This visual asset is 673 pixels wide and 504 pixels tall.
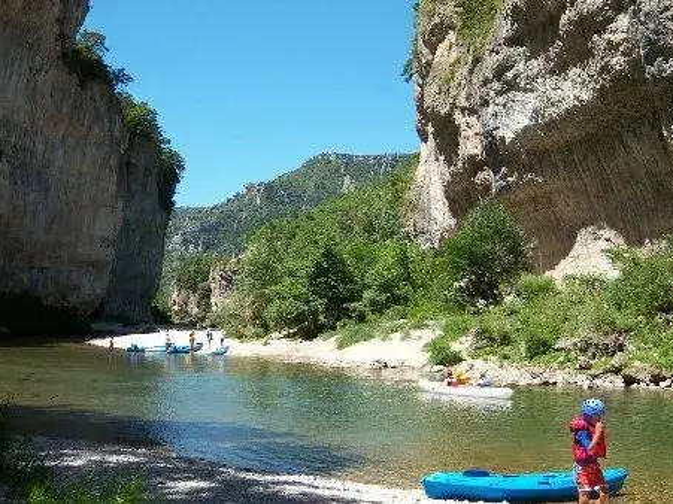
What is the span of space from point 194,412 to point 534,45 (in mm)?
23628

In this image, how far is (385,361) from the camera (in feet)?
106

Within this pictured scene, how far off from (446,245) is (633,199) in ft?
31.1

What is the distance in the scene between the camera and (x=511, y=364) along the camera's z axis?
27149 millimetres

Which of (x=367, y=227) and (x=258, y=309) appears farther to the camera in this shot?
(x=367, y=227)

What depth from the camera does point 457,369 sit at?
28302 mm

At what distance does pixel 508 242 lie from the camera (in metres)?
37.2

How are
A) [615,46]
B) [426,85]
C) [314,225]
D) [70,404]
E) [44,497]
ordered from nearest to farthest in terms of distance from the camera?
[44,497]
[70,404]
[615,46]
[426,85]
[314,225]

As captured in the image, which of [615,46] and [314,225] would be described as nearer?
[615,46]

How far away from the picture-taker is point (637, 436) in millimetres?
15719

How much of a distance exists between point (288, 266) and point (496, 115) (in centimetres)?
1657

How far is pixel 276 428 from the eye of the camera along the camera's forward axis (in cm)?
1727

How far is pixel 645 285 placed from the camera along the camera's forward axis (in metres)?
27.3

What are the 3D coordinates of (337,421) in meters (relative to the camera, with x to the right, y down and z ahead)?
(0.03, 3.78, 18.13)

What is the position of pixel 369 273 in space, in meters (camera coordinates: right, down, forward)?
(1.78, 1.17, 44.12)

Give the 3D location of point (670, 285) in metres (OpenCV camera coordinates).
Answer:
(11.05, 1.11, 27.02)

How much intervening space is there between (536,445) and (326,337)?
86.7 ft

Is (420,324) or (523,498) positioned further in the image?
(420,324)

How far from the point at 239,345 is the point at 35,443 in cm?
3445

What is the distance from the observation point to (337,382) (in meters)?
26.1

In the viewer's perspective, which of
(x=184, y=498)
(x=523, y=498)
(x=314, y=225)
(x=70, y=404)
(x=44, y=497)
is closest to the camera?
(x=44, y=497)

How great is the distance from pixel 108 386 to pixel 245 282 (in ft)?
102

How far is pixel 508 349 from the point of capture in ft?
92.6
